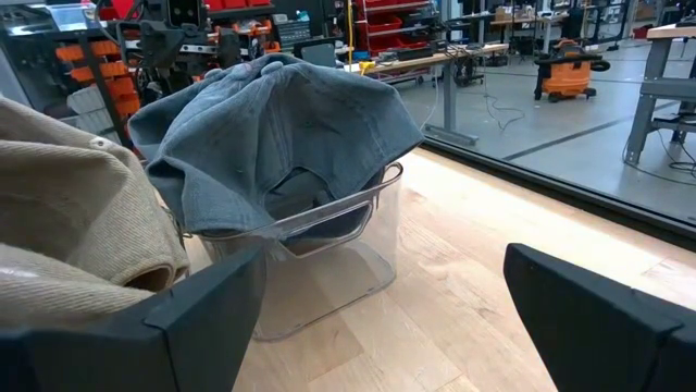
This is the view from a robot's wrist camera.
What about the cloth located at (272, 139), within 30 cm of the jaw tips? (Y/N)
Y.
